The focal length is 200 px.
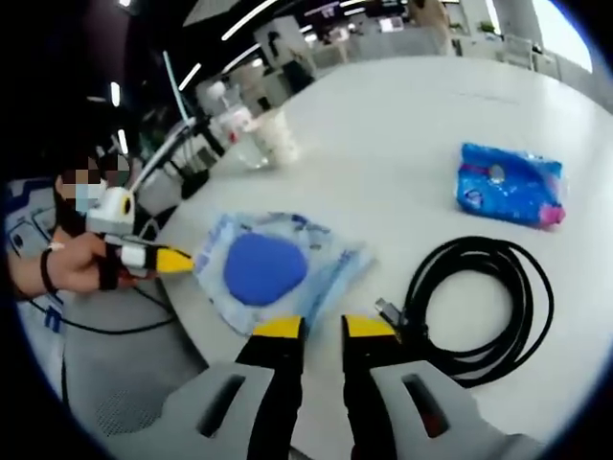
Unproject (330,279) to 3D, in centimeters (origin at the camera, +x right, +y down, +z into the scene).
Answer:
(1.3, 4.2, 15.6)

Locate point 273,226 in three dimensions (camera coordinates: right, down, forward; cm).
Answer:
(-4.5, 0.1, 22.6)

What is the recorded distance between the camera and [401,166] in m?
0.212

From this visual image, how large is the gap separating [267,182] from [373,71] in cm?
62.0

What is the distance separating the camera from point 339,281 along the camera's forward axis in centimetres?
15.3

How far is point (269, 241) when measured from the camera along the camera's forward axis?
0.206 meters

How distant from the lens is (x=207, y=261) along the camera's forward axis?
0.812 ft

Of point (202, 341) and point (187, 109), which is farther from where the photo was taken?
point (187, 109)

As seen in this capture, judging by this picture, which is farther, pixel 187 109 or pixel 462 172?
pixel 187 109

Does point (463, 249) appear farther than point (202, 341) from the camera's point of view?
No

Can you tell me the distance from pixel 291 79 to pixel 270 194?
3476 millimetres

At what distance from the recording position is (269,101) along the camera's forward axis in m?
3.541

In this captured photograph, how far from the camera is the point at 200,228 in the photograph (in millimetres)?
320

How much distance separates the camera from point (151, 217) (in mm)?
1431

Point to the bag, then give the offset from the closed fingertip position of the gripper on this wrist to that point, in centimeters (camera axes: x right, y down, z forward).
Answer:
(263,268), offset (-6.0, -1.4, 6.2)

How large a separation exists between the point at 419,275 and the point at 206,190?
1.476ft

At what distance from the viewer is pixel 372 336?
0.251 ft

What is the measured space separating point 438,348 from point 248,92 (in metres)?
4.779
